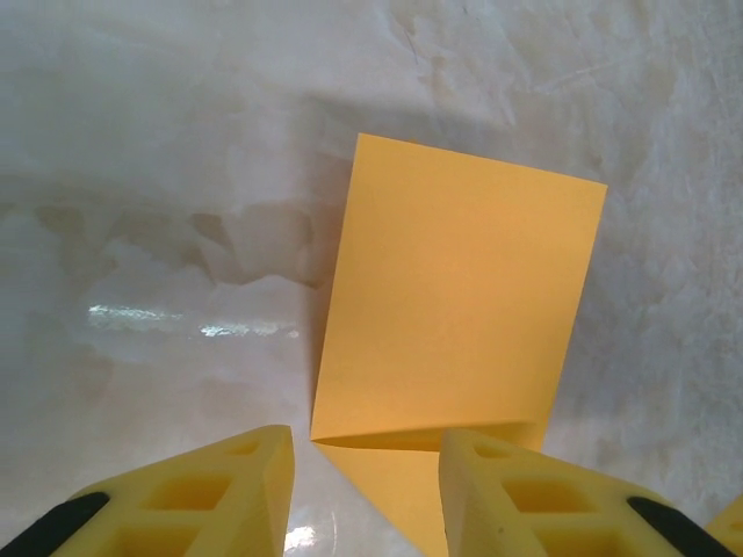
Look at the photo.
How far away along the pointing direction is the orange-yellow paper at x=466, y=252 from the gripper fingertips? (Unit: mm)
Close to 66 millimeters.

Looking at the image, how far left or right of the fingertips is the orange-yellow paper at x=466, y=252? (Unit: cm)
It's 3.1 centimeters to the right.

